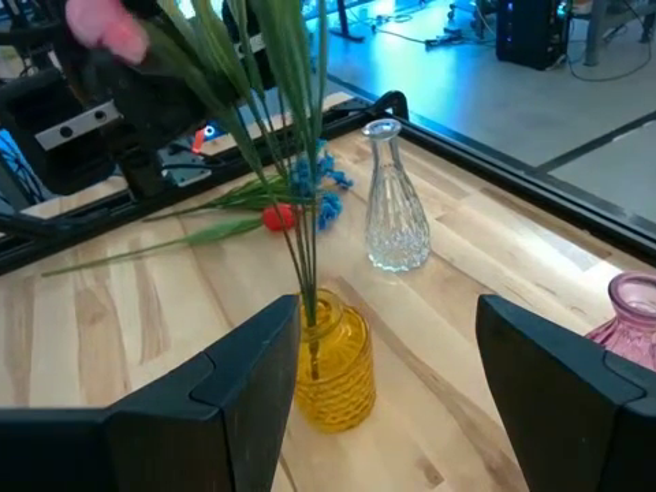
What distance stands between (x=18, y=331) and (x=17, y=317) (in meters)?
0.028

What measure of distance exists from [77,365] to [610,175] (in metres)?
2.117

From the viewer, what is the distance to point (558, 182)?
1.913 metres

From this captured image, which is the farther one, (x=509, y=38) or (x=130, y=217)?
(x=509, y=38)

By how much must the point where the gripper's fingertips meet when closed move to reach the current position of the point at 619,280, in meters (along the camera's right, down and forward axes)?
(0.152, 0.003, 0.138)

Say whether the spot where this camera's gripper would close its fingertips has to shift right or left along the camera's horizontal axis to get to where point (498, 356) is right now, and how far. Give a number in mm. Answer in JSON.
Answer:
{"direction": "right", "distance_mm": 18}

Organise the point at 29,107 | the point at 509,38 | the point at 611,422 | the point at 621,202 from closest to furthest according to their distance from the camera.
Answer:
1. the point at 611,422
2. the point at 29,107
3. the point at 621,202
4. the point at 509,38

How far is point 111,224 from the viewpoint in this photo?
63.3cm

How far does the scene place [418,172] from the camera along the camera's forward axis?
59.4 cm

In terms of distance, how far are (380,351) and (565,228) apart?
239 millimetres

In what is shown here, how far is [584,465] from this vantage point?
66 mm

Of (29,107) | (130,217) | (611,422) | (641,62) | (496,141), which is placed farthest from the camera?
(641,62)

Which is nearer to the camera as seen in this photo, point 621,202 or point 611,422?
point 611,422

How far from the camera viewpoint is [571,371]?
67 mm

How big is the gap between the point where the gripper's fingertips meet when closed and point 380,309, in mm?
313

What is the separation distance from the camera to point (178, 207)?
64.9cm

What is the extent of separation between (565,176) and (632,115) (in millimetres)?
736

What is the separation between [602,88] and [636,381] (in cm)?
312.8

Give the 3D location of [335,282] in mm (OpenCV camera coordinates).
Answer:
(9, 37, 458)

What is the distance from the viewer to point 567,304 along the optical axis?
0.373 meters

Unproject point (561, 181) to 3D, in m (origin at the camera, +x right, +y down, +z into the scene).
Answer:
(1.049, -0.293, 1.925)

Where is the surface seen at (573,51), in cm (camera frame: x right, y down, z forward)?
(176.6, -140.3, 305.0)

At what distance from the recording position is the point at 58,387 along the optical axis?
0.423 m

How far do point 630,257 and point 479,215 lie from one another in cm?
15.6

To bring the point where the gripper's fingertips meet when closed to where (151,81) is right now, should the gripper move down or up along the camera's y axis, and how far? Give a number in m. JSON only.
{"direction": "up", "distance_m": 0.109}

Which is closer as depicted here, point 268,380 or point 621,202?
point 268,380

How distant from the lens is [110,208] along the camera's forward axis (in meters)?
0.655
